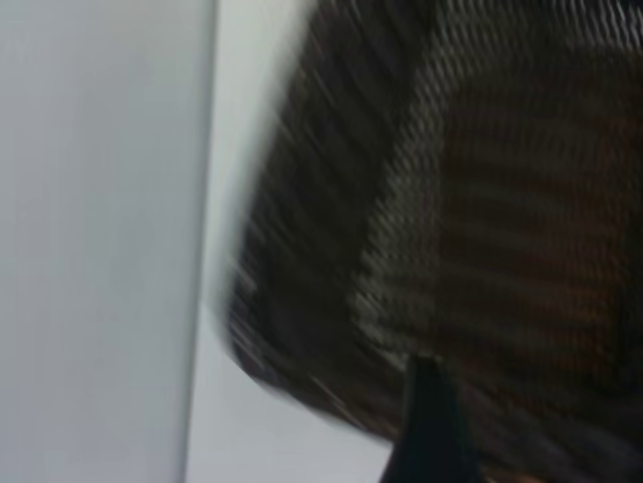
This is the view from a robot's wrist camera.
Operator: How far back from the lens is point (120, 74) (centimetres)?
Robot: 57.1
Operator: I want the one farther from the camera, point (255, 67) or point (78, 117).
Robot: point (255, 67)
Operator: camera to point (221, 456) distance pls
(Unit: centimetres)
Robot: 60.8
